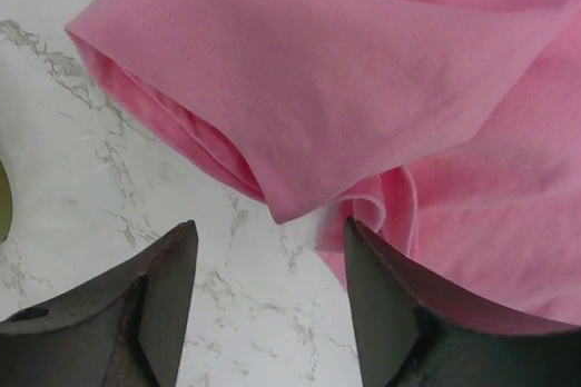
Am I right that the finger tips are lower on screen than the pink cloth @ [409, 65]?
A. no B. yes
B
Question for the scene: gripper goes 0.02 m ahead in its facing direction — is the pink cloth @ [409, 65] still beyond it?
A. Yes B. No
A
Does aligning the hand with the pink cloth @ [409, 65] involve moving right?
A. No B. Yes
B
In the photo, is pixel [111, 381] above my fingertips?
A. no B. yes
A
